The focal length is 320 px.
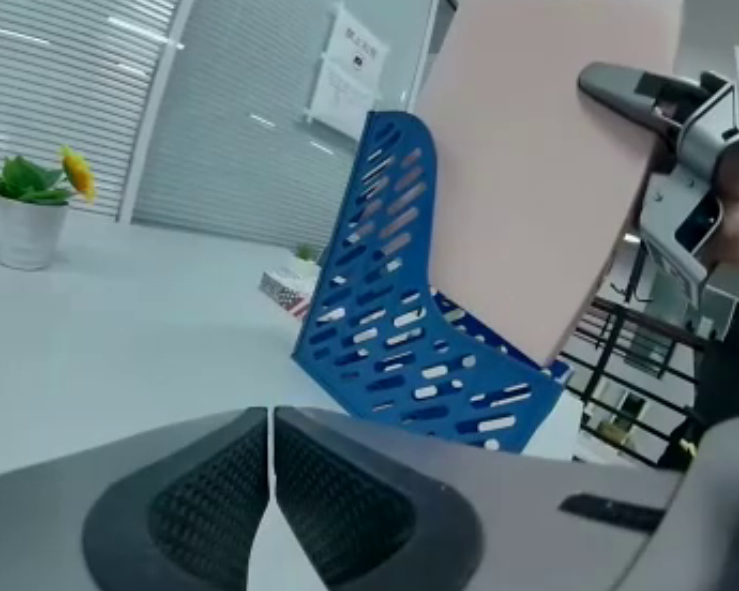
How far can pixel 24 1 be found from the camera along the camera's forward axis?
0.839 ft

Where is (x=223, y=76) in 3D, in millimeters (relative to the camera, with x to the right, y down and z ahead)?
(-385, -637, 732)

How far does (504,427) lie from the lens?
235mm

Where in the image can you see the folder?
(549, 172)

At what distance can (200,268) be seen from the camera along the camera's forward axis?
0.557 metres

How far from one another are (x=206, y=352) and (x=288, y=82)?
969mm

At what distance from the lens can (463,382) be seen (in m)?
0.255

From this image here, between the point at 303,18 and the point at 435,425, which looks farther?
the point at 303,18

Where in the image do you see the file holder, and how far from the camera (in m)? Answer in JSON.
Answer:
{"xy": [410, 311], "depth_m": 0.289}

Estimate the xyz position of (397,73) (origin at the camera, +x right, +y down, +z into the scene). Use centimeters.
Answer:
(17.5, -96.4, 127.2)

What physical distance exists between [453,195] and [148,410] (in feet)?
0.998

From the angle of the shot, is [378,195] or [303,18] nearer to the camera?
[378,195]

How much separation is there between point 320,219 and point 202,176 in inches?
20.72

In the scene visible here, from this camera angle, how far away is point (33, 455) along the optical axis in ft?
0.370

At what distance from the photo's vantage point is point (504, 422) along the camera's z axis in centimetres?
23.5

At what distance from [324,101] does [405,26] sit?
2.103 feet

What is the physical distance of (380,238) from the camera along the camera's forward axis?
0.311 m

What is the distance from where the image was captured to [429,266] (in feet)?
0.950

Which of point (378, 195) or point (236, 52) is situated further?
point (236, 52)
